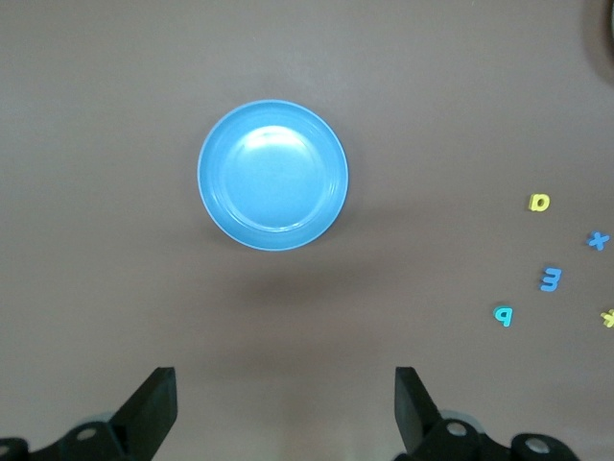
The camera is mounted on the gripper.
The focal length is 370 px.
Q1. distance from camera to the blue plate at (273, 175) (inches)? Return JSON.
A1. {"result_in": 20}

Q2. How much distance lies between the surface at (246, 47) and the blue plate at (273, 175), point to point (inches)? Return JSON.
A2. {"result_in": 6}

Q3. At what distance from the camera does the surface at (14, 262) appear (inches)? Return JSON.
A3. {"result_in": 21}

